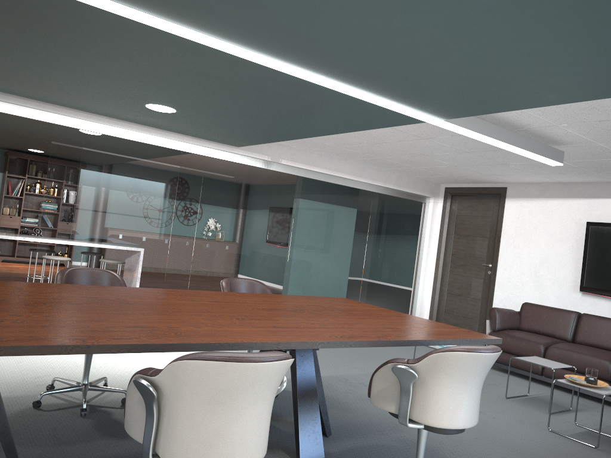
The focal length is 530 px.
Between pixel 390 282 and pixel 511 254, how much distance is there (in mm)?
1680

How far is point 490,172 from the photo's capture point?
635cm

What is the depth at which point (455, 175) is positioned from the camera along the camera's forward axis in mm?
6930

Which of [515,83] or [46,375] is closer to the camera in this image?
[515,83]

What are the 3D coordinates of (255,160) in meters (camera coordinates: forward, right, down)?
(6.17, -0.59, -0.80)

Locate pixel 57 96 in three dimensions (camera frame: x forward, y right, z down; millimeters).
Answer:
(4447, -2084, -1111)

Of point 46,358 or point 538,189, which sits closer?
point 46,358

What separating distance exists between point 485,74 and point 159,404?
2.10 meters

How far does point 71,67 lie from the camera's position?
11.4ft

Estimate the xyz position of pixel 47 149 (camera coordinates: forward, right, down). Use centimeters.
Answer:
(884, -431, -132)

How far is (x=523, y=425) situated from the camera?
3.75 metres

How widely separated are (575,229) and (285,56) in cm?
495

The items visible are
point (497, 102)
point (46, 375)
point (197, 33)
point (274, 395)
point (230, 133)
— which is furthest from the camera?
point (230, 133)

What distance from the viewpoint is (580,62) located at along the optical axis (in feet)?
7.56

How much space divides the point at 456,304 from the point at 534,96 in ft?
16.9

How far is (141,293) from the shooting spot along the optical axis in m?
2.90

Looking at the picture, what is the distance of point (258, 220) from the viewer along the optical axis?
626 centimetres

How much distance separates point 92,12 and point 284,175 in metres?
4.07

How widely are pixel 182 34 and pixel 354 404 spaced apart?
2.65 m

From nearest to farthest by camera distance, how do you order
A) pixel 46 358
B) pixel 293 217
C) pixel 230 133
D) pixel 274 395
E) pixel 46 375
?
1. pixel 274 395
2. pixel 46 375
3. pixel 46 358
4. pixel 230 133
5. pixel 293 217

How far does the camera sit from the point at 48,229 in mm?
4951

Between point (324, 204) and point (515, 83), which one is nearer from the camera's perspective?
point (515, 83)

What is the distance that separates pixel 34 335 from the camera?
5.46ft
